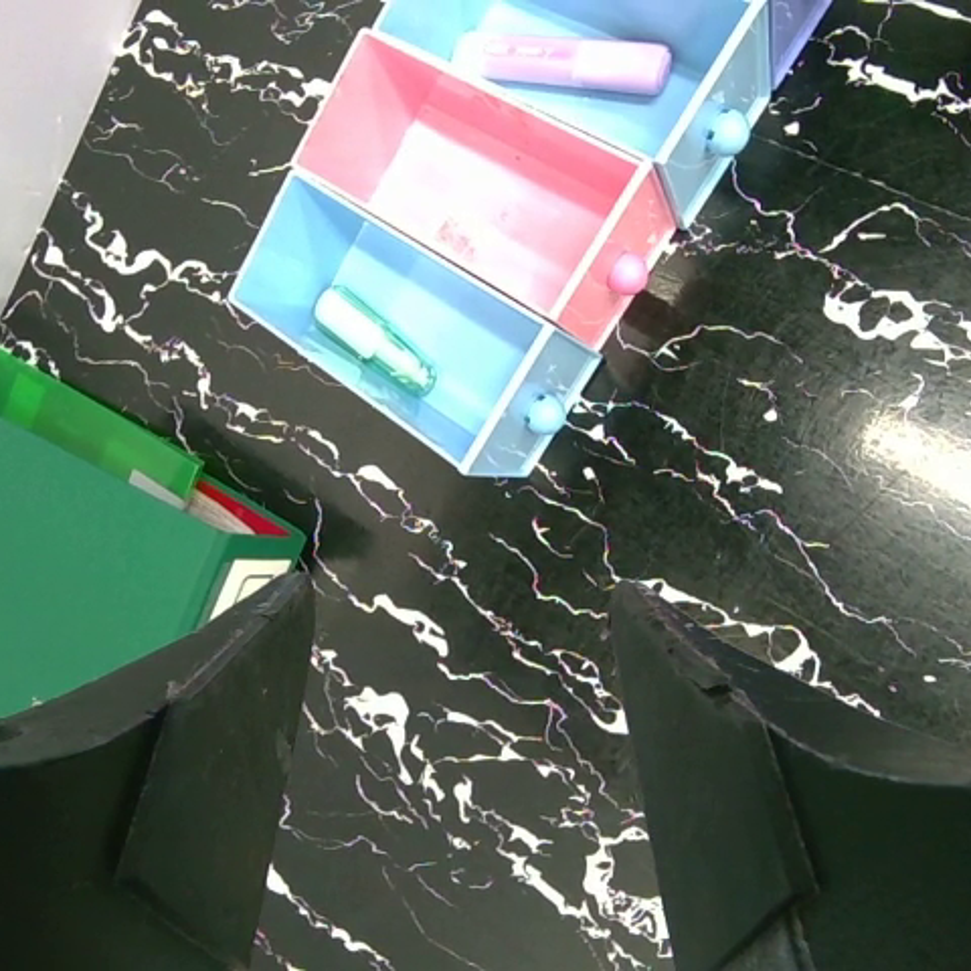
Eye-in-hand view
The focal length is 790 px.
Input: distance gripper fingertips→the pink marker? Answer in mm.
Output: Approx. 342 millimetres.
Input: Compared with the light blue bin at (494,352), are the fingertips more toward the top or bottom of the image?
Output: Bottom.
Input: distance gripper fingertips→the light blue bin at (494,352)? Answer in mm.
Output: Approx. 285 millimetres.
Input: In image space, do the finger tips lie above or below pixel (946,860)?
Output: Above.
